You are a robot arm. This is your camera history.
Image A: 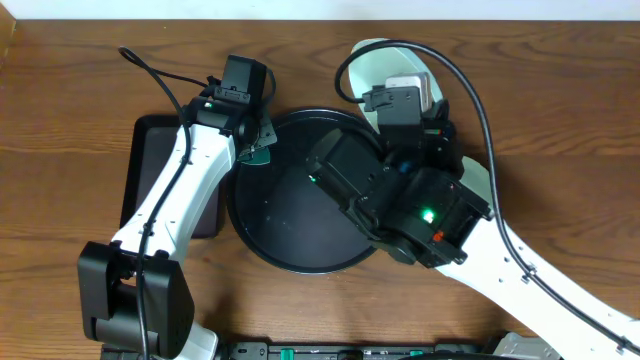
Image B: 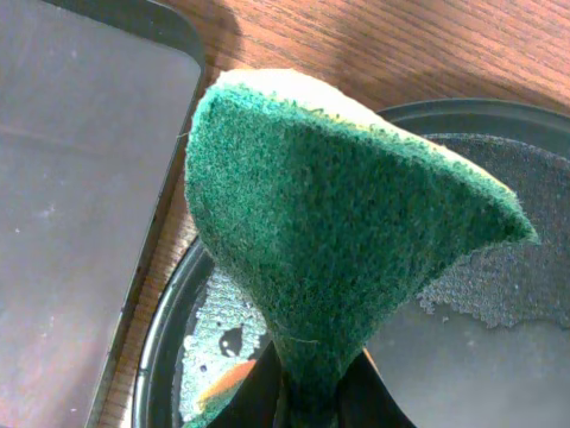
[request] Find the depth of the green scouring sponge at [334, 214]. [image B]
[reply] about 6.9 centimeters
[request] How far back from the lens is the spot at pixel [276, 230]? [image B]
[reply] about 7.1 centimeters
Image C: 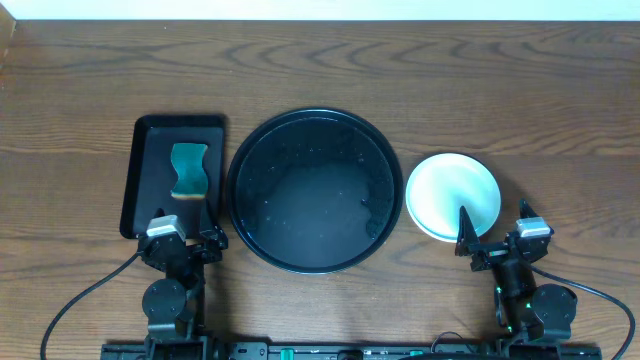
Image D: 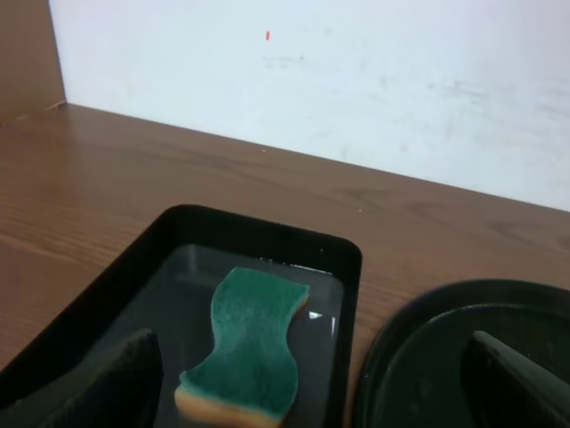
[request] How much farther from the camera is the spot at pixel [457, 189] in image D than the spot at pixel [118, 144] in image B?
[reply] 35.7 centimeters
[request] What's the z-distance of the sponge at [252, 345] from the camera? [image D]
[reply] about 26.2 centimeters
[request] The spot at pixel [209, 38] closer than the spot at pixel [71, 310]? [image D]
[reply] no
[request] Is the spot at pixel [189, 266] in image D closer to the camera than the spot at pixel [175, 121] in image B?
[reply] no
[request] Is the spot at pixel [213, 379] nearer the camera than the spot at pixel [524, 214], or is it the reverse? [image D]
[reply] the spot at pixel [213, 379]
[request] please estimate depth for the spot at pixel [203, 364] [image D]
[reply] about 24.6 centimeters
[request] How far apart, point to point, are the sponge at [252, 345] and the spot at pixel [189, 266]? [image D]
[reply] about 12.9 centimeters
